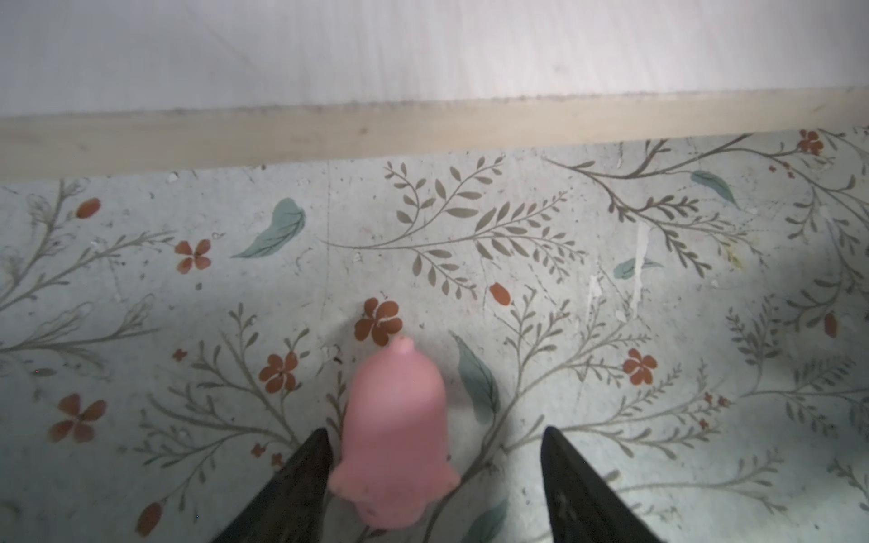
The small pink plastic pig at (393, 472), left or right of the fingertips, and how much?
Left by 0.4 inches.
